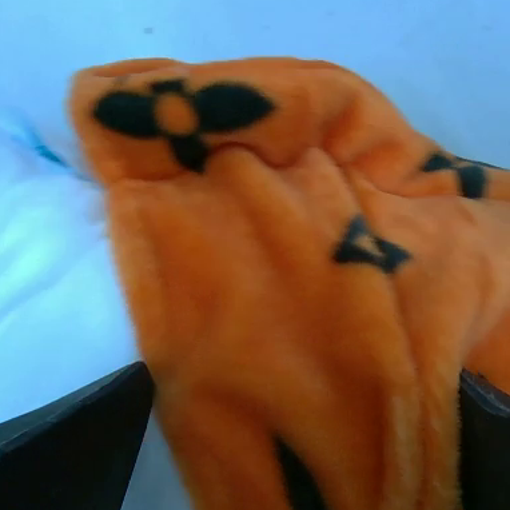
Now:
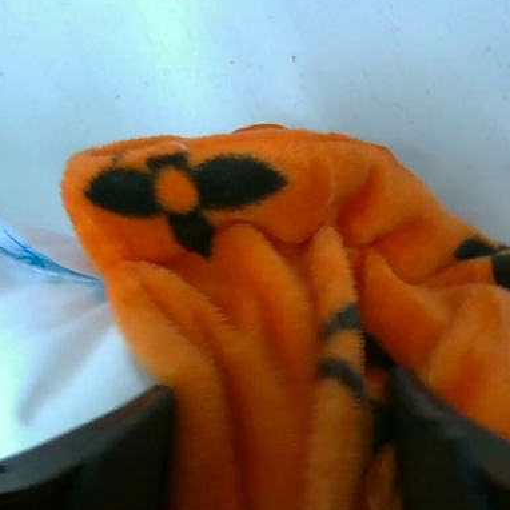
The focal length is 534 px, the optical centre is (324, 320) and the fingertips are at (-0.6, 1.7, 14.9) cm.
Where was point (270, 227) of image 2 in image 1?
[261, 149]
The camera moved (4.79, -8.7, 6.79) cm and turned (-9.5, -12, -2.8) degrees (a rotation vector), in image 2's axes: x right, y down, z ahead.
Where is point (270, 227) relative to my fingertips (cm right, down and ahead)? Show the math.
Match in image 1: (261, 149)
Lens distortion: small
Without the rotation = (261, 149) rotated by (9.5, 12, 2.8) degrees = (384, 45)
Disparity in y = 45 - 227 = -182 px
Pixels from centre = 45 - 320 = -275 px
Depth = (focal length · move down - pixels from centre · move ahead) / disparity = (534 · (-8.7) - (-275) · 6.79) / (-182) = (-4645.8 - (-1867.25)) / (-182) = -2778.55 / (-182) = 15.3 cm
Right of the camera = (x - centre x) · depth / focal length = (270 - 324) · 15.3 / 534 = -1.5 cm
Down from the camera = (y - centre y) · depth / focal length = (227 - 320) · 15.3 / 534 = -2.7 cm
From the fingertips = (right, down, depth) - fingertips = (-1.5, -2.7, 15.3) - (-0.6, 1.7, 14.9) = (-0.9, -4.4, 0.4) cm
Between the fingers? no
